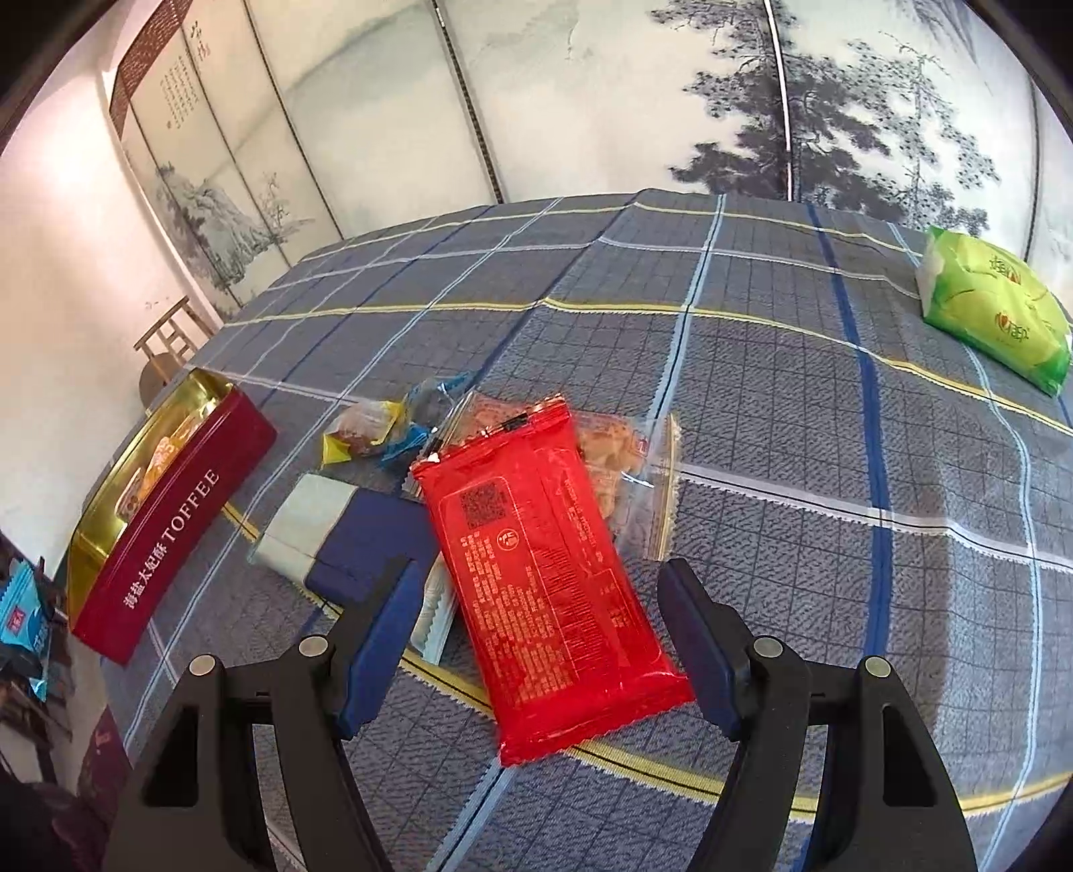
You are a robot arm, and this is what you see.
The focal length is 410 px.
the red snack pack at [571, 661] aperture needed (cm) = 4.9
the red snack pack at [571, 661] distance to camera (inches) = 4.2
